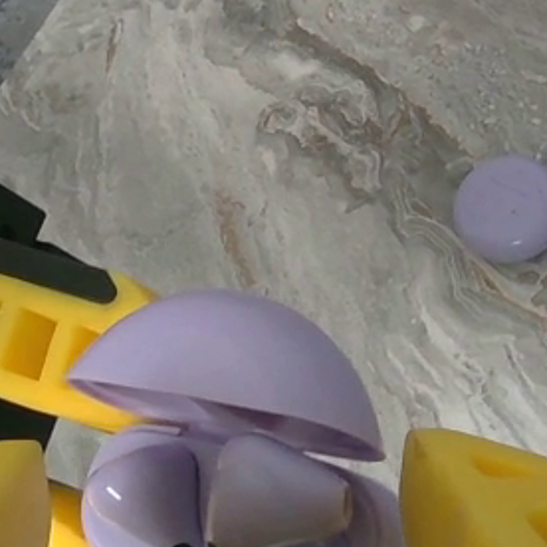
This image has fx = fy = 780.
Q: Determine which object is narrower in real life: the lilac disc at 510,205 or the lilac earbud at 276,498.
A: lilac earbud
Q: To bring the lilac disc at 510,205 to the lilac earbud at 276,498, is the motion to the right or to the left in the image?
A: left
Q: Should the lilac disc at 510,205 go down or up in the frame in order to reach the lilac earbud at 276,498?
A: down
